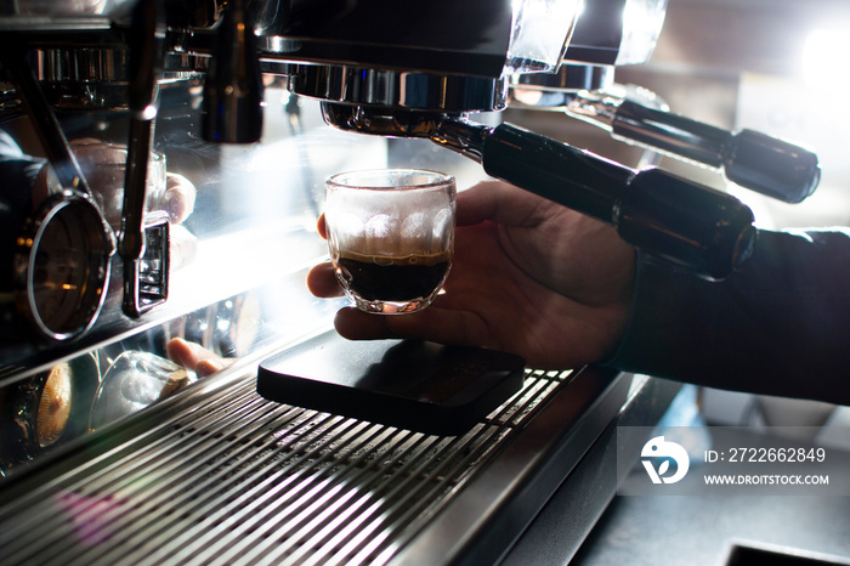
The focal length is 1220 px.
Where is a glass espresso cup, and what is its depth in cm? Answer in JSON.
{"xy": [391, 236], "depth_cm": 59.4}
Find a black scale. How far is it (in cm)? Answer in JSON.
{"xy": [392, 380], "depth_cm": 57.9}
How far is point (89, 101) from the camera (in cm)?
54.6
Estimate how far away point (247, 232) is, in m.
0.691
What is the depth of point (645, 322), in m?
0.695
